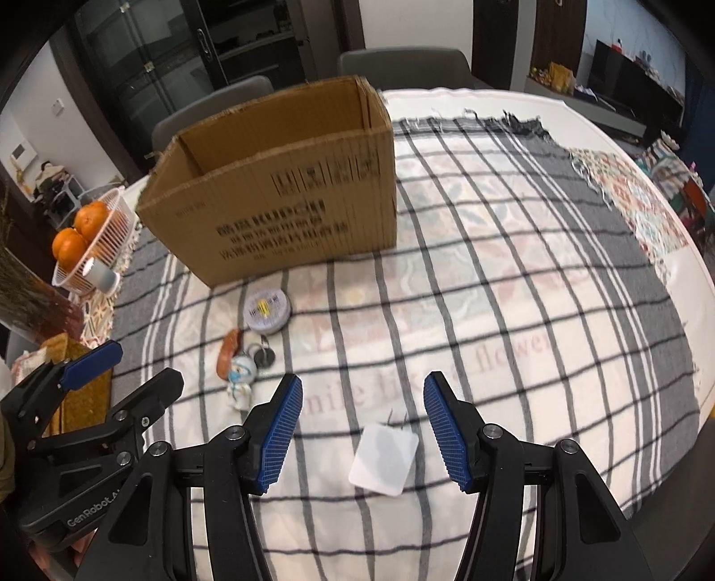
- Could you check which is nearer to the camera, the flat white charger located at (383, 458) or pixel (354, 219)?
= flat white charger located at (383, 458)
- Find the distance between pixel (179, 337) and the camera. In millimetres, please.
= 281
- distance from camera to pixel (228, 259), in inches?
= 10.3
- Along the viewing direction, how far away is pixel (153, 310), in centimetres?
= 30.5
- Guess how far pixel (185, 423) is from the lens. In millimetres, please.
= 234
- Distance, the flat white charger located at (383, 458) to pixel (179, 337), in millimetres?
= 268
